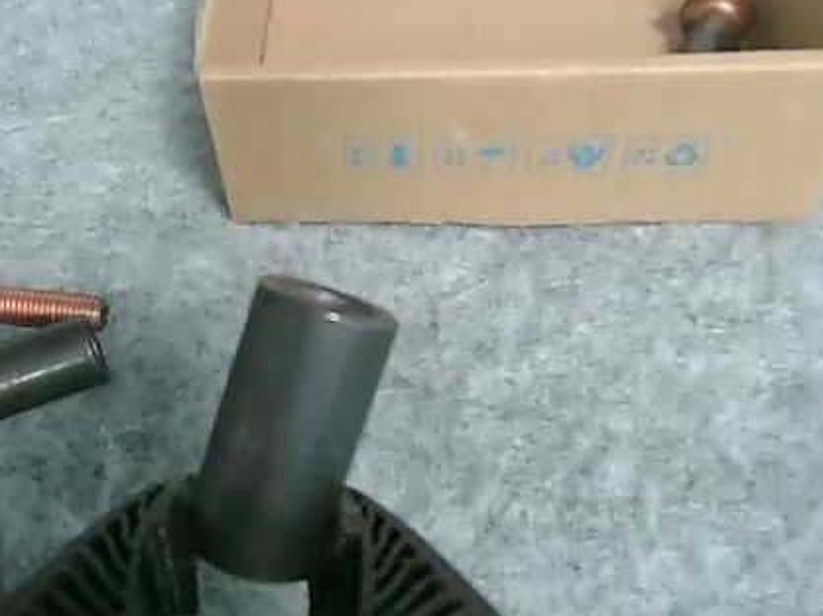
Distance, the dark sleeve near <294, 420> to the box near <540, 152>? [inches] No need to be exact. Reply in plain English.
In the real scene, the dark sleeve near <294, 420> and the box near <540, 152> are separated by 5 inches, point to point.
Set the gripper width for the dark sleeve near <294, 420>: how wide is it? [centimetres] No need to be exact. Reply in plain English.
A gripper closing on the dark sleeve near <294, 420> needs an opening of about 2 centimetres.
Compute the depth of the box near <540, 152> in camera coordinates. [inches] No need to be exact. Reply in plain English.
In camera coordinates, the box near <540, 152> has a depth of 8 inches.
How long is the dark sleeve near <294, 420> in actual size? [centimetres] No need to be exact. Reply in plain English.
Along its longest axis, the dark sleeve near <294, 420> measures 4 centimetres.
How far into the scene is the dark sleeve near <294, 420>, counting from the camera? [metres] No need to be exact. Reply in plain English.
The distance between the lens and the dark sleeve near <294, 420> is 0.11 metres.
